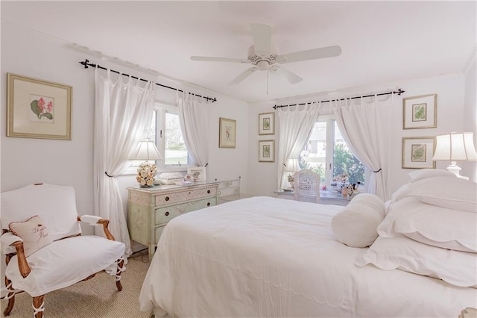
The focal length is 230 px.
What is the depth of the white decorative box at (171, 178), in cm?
327.0
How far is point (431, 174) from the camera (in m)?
1.87
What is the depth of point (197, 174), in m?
3.68
